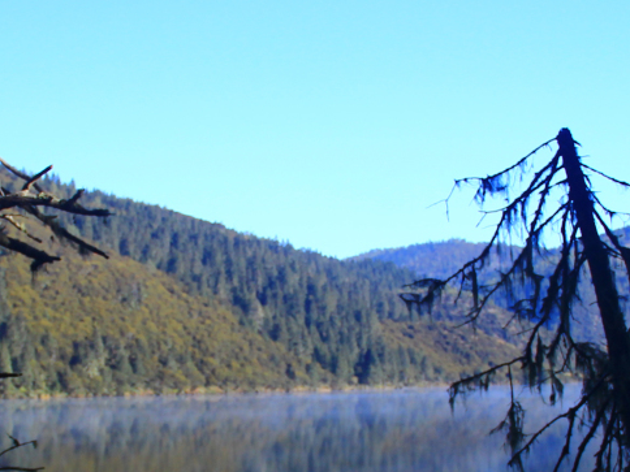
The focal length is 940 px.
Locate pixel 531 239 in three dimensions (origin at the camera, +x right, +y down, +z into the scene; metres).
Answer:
(1.45, 0.03, 6.46)

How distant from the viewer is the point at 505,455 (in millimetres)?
34515

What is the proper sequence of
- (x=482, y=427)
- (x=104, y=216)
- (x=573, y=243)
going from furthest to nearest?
(x=482, y=427) → (x=573, y=243) → (x=104, y=216)

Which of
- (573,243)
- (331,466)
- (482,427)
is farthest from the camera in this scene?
(482,427)

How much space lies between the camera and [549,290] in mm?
6278

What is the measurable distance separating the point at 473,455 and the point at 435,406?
3928 centimetres

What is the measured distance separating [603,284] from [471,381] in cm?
107

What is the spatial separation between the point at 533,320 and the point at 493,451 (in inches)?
1196

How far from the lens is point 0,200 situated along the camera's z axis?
4824 millimetres

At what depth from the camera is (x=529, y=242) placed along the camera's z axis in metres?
6.46

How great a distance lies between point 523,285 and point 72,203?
3.10m

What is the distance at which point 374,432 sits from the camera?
4538 centimetres

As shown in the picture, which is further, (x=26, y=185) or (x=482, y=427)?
(x=482, y=427)

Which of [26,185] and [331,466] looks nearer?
[26,185]

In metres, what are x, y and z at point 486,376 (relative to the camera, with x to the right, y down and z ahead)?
(1.15, 0.95, 6.40)

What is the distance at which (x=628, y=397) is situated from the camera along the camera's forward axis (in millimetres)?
5836

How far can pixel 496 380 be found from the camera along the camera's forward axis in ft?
21.2

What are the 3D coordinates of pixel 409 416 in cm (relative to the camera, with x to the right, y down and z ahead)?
(588, 1135, 5881)

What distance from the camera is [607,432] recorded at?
604 centimetres

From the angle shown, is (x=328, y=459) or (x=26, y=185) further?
(x=328, y=459)

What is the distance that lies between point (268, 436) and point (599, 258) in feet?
121

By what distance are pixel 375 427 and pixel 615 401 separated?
44.3m

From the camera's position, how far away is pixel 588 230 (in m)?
6.32
